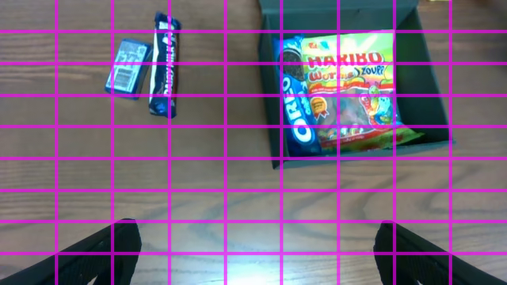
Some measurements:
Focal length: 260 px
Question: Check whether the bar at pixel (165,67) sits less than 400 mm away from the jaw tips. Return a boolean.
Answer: True

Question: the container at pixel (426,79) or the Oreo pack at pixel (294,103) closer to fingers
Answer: Oreo pack

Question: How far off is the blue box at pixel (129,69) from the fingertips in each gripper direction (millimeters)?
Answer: left by 166, up by 12, forward by 274

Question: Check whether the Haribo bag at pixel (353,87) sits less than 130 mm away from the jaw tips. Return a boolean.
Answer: False

